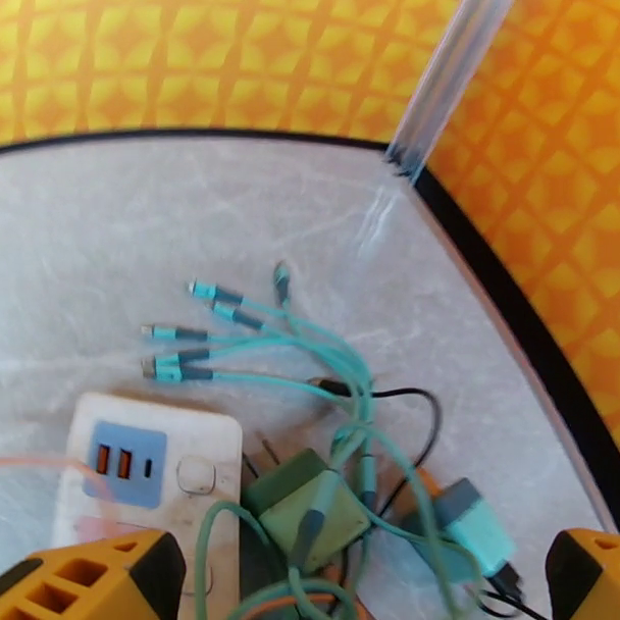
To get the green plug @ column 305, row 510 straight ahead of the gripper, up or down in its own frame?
down

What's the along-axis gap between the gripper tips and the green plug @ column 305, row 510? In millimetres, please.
43 millimetres

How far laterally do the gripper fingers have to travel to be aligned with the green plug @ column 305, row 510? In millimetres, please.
23 millimetres left

